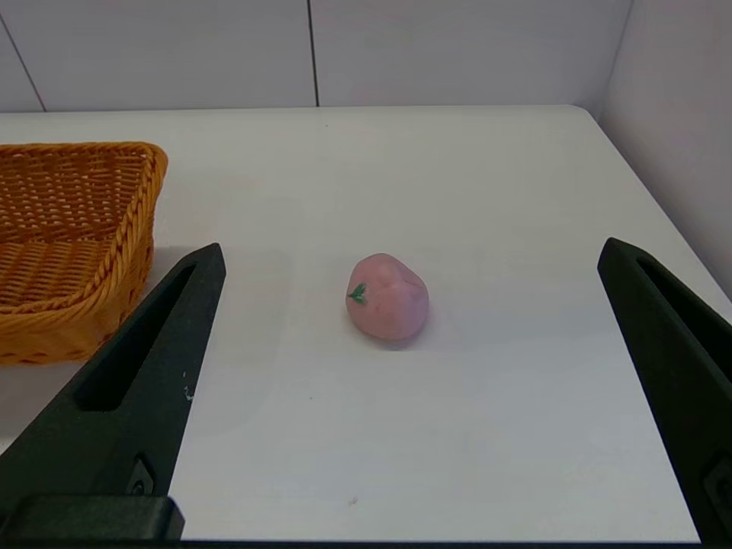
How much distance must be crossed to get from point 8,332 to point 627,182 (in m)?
0.531

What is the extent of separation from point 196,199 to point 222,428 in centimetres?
27.8

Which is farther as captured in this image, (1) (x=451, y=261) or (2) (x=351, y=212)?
(2) (x=351, y=212)

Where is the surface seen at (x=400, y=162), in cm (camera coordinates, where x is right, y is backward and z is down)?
(3.8, -54.0, -12.2)

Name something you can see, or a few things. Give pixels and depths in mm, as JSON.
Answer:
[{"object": "peach", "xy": [387, 297], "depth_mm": 308}]

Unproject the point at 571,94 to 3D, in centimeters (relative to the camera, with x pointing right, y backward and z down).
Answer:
(27.1, -64.7, -23.8)

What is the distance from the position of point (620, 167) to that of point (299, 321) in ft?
1.263

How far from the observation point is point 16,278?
393 millimetres

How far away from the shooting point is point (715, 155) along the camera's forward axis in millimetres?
435

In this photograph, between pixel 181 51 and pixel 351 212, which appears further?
pixel 181 51

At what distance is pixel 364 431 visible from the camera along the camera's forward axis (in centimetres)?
28.5

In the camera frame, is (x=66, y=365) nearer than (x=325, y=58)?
Yes

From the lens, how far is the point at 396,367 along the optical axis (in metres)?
0.320

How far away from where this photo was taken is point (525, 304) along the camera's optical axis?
36.1 cm

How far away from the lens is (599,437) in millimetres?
277

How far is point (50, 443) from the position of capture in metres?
0.068

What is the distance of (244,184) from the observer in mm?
513

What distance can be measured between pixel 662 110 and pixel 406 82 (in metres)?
0.299
